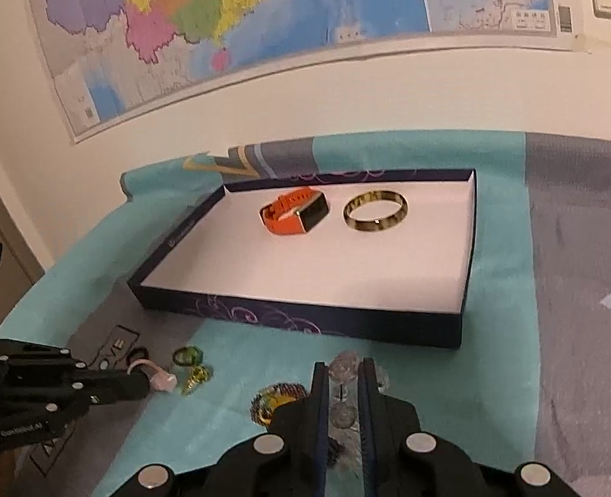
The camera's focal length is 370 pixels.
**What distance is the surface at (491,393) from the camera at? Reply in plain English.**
Maybe 175 millimeters.

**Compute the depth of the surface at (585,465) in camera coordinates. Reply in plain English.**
About 119 millimeters.

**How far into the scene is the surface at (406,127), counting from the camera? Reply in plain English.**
The depth is 408 millimeters.

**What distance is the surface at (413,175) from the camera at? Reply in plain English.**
Close to 347 millimeters.

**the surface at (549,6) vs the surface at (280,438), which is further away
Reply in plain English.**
The surface at (549,6) is the farther one.

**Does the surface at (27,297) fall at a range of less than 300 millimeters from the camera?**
No

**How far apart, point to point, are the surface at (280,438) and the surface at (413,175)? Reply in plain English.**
It comes to 315 millimeters.

